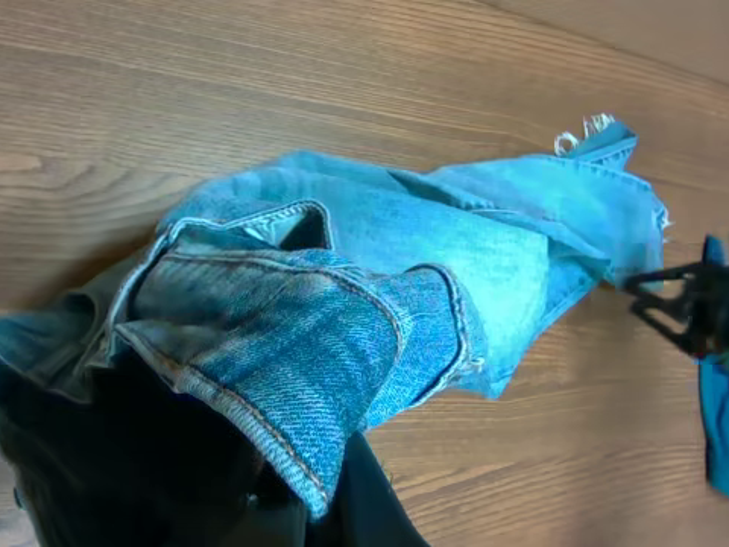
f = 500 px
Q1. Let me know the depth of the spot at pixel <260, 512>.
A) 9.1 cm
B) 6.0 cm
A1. B

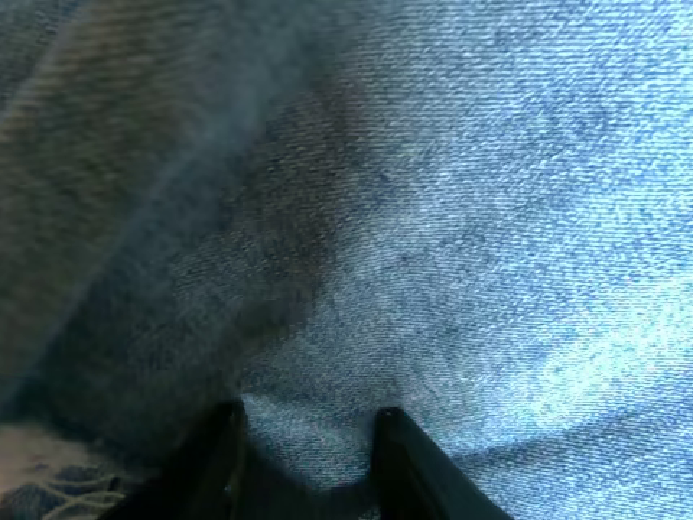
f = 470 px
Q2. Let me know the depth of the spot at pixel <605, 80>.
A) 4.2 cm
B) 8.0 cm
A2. B

